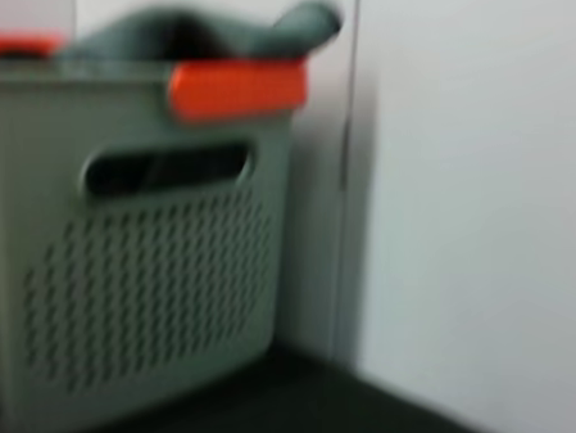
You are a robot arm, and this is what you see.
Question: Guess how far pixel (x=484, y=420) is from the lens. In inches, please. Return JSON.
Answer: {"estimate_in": 19.4}

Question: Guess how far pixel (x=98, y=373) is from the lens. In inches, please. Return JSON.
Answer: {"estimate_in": 17.0}

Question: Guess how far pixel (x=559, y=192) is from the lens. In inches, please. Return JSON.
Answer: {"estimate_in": 17.3}

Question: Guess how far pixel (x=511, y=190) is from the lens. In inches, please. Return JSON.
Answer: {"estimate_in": 18.2}

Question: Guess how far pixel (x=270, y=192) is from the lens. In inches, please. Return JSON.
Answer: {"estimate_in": 19.9}

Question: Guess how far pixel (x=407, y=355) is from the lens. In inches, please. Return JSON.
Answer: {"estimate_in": 21.0}

